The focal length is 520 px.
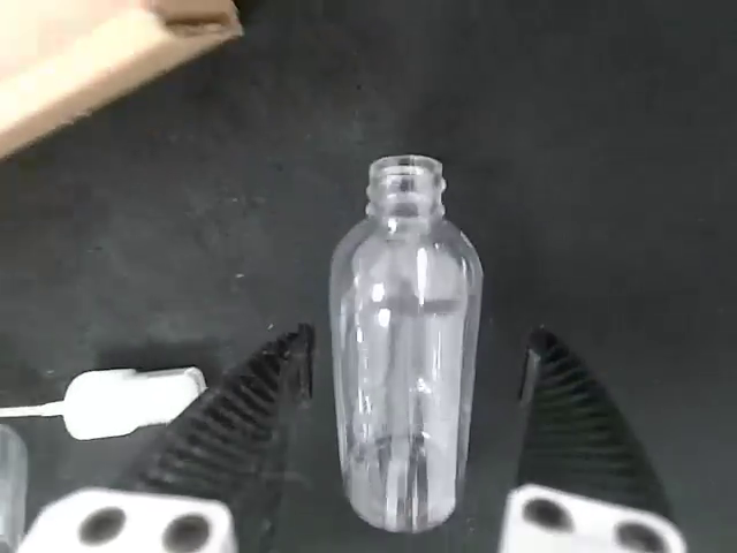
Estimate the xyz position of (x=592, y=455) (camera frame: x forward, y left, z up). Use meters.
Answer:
(0.088, -0.039, -0.031)

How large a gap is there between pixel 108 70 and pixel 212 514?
78 millimetres

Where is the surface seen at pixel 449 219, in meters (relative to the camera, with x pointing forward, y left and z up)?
(0.151, -0.026, 0.015)

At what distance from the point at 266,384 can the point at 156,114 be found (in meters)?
0.081

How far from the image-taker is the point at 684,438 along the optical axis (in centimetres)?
19.1

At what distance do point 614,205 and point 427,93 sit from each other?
6.2 centimetres

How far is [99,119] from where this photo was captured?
5.59 inches

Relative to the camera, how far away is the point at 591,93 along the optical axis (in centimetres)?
13.3

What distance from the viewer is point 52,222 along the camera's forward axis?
0.158m

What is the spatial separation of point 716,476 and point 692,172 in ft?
0.427

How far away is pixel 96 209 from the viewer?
0.509 feet

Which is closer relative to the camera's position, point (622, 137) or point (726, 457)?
point (622, 137)

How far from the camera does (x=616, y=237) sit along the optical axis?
0.152m

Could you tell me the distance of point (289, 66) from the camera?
0.134m

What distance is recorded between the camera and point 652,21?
0.125 meters

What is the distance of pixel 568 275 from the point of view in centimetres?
15.9

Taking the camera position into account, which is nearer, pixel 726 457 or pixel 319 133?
pixel 319 133

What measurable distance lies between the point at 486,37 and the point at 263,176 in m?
0.069

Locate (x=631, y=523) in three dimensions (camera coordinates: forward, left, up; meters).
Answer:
(0.073, -0.038, -0.035)

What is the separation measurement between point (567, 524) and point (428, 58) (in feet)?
0.348
